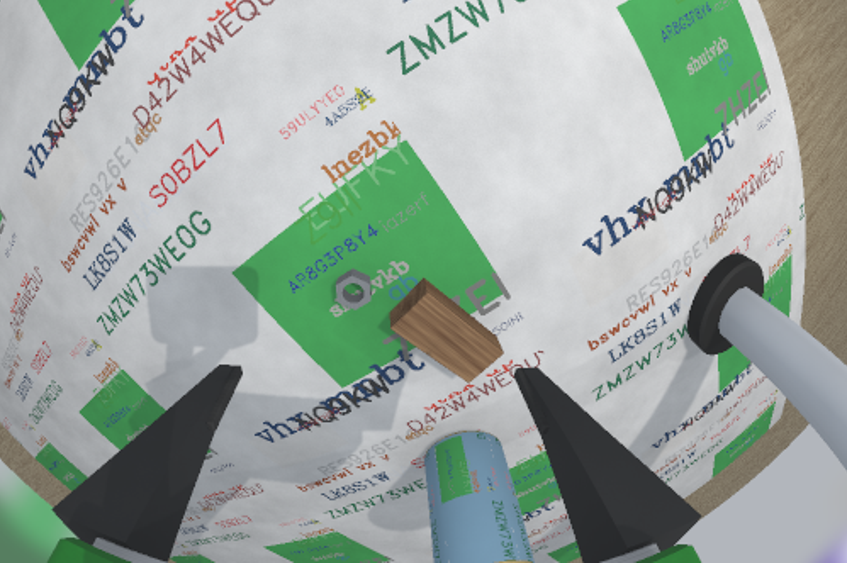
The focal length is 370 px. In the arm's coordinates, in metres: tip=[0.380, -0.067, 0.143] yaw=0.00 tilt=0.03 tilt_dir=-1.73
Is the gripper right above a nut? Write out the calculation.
Nut: at (350, 297)
Going straight down, the gripper lands at: (380, 267)
Error right in the picture ≈ -0.017 m
Error up in the picture ≈ -0.018 m
Picture right, in the arm's axes = (cos(yaw), sin(yaw)) = (cos(0.00), sin(0.00)) = (1.000, 0.000)
Picture up, in the arm's axes = (-sin(yaw), cos(yaw)) = (0.000, 1.000)
Move = error right × picture right + error up × picture up = -0.017 × (1.000, 0.000) + (-0.018) × (0.000, 1.000) = (-0.017, -0.018) m
Target = tip + move = (0.380, -0.067) + (-0.017, -0.018) = (0.363, -0.085) m
Length of the move = √((-0.017)² + (-0.018)²) = 0.025 m
Lined up (within 0.02 m)? 0.025 ≥ 0.02, so no
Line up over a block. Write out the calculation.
Block: at (445, 331)
Going straight down, the gripper lands at: (380, 267)
Error right in the picture ≈ 0.038 m
Error up in the picture ≈ -0.031 m
Picture right, in the arm's axes = (cos(yaw), sin(yaw)) = (cos(0.00), sin(0.00)) = (1.000, 0.000)
Picture up, in the arm's axes = (-sin(yaw), cos(yaw)) = (0.000, 1.000)
Move = error right × picture right + error up × picture up = 0.038 × (1.000, 0.000) + (-0.031) × (0.000, 1.000) = (0.038, -0.031) m
Target = tip + move = (0.380, -0.067) + (0.038, -0.031) = (0.418, -0.098) m
Length of the move = √(0.038² + (-0.031)²) = 0.049 m
Lined up before moving (within 0.02 m)? 0.049 ≥ 0.02, so no
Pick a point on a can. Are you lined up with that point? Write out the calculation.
Can: at (474, 502)
Going straight down, the gripper lands at: (380, 267)
Error right in the picture ≈ 0.064 m
Error up in the picture ≈ -0.138 m
Picture right, in the arm's axes = (cos(yaw), sin(yaw)) = (cos(0.00), sin(0.00)) = (1.000, 0.000)
Picture up, in the arm's axes = (-sin(yaw), cos(yaw)) = (0.000, 1.000)
Move = error right × picture right + error up × picture up = 0.064 × (1.000, 0.000) + (-0.138) × (0.000, 1.000) = (0.064, -0.138) m
Target = tip + move = (0.380, -0.067) + (0.064, -0.138) = (0.444, -0.205) m
Length of the move = √(0.064² + (-0.138)²) = 0.152 m
Lined up (within 0.02 m)? 0.152 ≥ 0.02, so no
